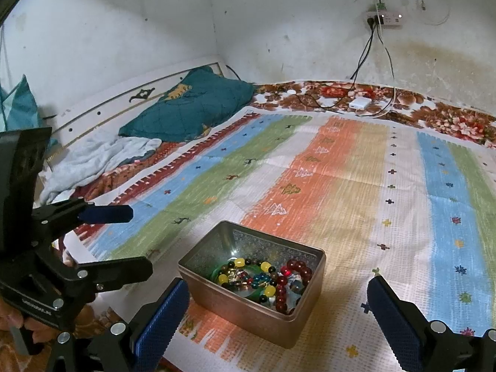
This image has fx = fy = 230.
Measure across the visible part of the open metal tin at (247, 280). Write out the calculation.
Physical span: about 11.3 cm
Endpoints: (229, 322), (269, 234)
Span in the image = sqrt((269 - 229)^2 + (322 - 234)^2) = 97 px
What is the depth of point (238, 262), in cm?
30.6
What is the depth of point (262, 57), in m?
1.075
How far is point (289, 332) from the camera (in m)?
0.194
